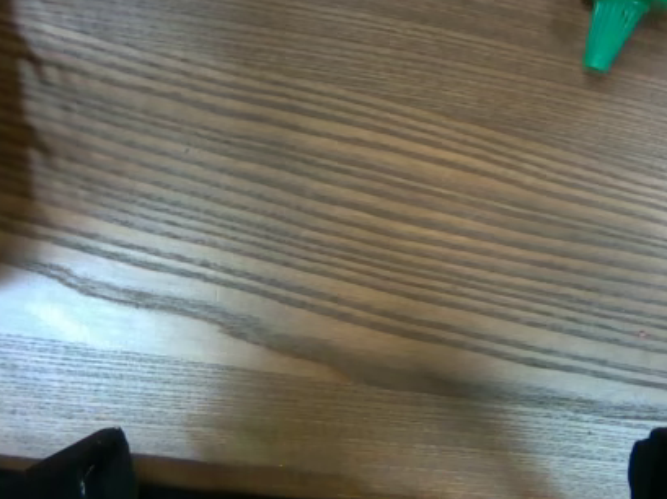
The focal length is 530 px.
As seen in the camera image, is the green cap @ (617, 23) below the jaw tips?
No
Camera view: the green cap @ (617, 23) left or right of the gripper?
Right
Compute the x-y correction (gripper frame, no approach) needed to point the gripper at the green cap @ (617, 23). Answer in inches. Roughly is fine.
Right 4 inches; up 3 inches
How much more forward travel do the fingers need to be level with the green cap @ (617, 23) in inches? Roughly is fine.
About 7 inches
